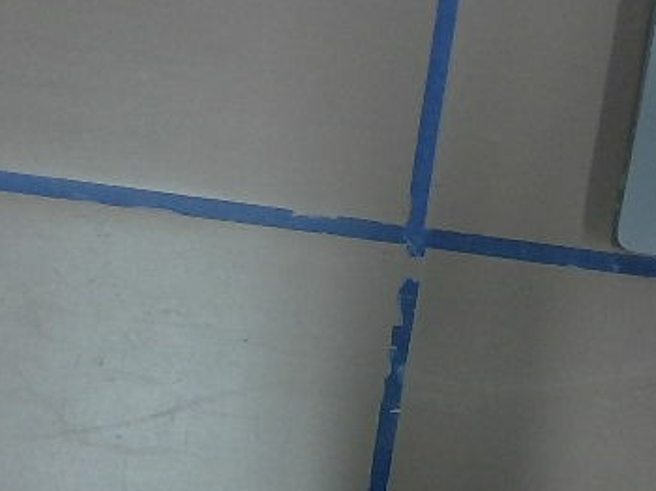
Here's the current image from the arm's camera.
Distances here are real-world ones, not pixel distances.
Q1. Give an estimate of the distance between the spot at pixel (435,452) and the spot at pixel (332,113).
A1. 18.3 centimeters

Q2. Compute the depth of the spot at pixel (124,285) in camera coordinates.
A2. 44.5 centimeters

Q3. Would you say the spot at pixel (435,452) lies more than 60 centimeters from where the camera is? Yes or no?
A3. no

Q4. Along the viewing direction, how far away is the spot at pixel (12,235)?
A4. 44.4 centimeters

Q5. Next, the distance between the spot at pixel (12,235) and the spot at pixel (514,74).
A5. 26.7 centimeters

Q6. how far away is the spot at pixel (332,113) from the camera in this shot
A6. 44.2 centimeters

